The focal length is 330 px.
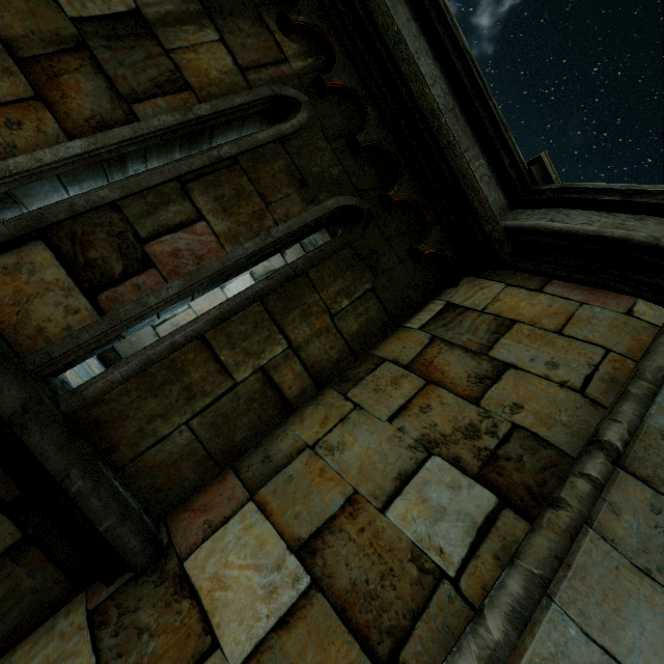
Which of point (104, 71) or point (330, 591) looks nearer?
point (330, 591)

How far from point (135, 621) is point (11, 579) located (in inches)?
25.7

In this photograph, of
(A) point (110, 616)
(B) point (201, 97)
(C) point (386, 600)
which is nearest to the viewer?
(C) point (386, 600)

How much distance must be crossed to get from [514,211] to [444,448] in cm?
285

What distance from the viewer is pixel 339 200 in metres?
2.71

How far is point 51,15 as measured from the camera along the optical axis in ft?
6.61

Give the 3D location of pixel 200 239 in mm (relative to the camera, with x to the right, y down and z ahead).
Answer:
(-887, -628, 2244)

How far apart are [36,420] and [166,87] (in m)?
2.21

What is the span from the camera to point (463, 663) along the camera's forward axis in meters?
1.02

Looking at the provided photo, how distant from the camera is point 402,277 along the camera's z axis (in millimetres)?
2945

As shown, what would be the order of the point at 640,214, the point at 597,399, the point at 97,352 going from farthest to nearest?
the point at 640,214, the point at 97,352, the point at 597,399

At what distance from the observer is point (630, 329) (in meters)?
2.25

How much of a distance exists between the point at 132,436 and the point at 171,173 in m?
1.67

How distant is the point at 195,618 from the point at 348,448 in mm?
1070

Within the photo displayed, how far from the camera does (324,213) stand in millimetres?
2635

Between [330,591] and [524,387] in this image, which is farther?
[524,387]

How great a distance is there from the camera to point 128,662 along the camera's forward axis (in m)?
1.45

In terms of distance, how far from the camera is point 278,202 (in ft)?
8.26

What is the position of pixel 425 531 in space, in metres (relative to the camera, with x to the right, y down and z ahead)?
(0.45, 0.95, 1.58)

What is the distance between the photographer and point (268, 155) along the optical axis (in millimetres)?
2523

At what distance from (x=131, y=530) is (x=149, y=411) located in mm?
623

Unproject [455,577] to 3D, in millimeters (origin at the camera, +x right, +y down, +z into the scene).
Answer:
(535, 1058, 1432)

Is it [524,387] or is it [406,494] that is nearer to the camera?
[406,494]
